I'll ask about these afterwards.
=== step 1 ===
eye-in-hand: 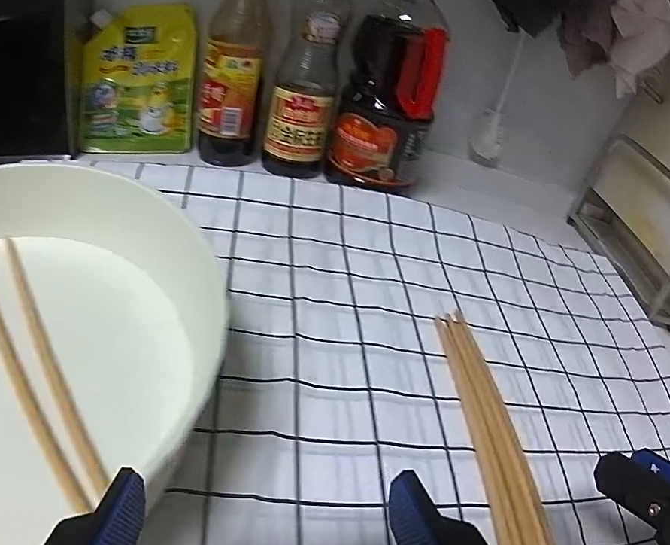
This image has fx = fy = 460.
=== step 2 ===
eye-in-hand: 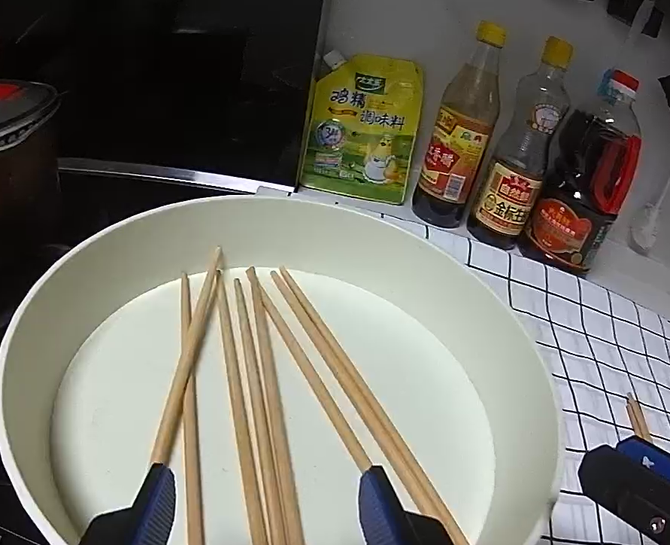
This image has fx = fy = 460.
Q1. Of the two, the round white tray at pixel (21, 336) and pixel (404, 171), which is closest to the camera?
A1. That's the round white tray at pixel (21, 336).

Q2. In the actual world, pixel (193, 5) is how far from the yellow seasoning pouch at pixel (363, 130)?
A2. About 23.9 cm.

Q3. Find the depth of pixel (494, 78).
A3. Pixel (494, 78) sits about 45.5 cm away.

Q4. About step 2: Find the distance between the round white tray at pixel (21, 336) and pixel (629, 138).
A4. It comes to 56.3 cm.

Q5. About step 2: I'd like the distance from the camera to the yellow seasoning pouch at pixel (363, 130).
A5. Looks like 53.1 cm.

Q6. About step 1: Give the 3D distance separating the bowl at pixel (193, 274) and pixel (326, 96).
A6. That's roughly 28.7 cm.

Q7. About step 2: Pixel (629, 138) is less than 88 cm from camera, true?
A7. Yes

